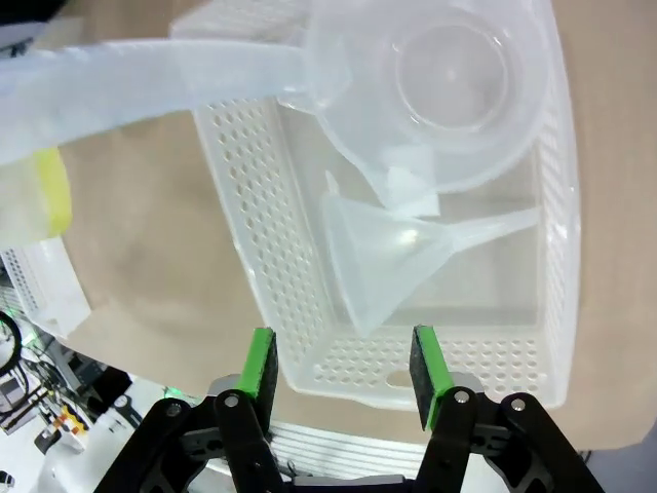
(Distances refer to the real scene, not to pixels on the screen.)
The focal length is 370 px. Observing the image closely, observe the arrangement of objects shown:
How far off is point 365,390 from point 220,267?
20.1 centimetres

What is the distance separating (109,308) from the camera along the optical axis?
1.742 ft

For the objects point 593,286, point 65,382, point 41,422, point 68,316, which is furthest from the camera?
point 41,422

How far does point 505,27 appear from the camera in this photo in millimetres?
192

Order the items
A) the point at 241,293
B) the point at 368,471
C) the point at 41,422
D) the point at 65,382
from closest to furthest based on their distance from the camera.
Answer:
the point at 241,293 → the point at 368,471 → the point at 65,382 → the point at 41,422

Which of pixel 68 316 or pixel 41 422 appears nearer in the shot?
pixel 68 316

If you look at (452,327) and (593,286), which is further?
(452,327)

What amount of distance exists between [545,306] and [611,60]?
0.193 m

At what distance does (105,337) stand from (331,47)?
62.7 cm

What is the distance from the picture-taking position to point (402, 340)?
315 millimetres

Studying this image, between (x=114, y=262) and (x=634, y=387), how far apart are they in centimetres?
64.4

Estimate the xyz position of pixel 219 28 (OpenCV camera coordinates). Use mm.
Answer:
(-75, -150, 209)

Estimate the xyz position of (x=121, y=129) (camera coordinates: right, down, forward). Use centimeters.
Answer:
(-23.4, -13.6, 35.3)

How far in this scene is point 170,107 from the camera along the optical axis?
0.444 ft

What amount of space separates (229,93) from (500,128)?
0.174 meters

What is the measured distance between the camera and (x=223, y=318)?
1.359ft

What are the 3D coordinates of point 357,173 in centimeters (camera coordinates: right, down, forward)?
(2.0, -6.0, 27.8)

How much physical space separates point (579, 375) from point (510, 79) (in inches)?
10.16

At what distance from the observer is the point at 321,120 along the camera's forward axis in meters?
0.271

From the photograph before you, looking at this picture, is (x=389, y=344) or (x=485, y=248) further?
(x=389, y=344)

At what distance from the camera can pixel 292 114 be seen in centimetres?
27.7

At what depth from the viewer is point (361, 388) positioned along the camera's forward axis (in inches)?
10.86

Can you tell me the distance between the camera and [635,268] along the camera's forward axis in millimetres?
217
